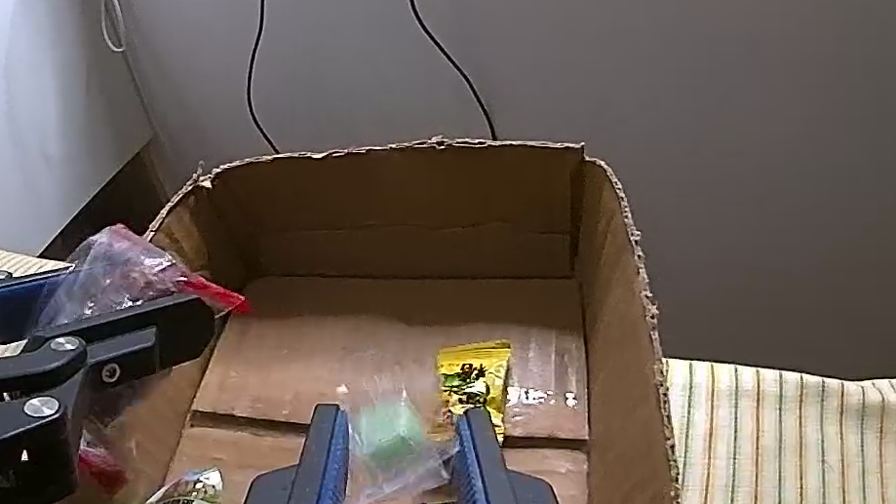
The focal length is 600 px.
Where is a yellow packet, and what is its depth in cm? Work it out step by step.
Position in the image: (475, 372)
Edge pixels: (439, 385), (506, 391)
Apparent size = sqrt((506 - 439)^2 + (391 - 385)^2) = 67 px
True size: about 2.3 cm
Depth = focal length * true size / apparent size = 600 * 2.3 / 67 = 20.6 cm
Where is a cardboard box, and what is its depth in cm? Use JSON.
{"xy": [367, 262], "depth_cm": 25.9}
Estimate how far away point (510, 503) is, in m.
0.09
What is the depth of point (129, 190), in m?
0.70
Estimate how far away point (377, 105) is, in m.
0.53
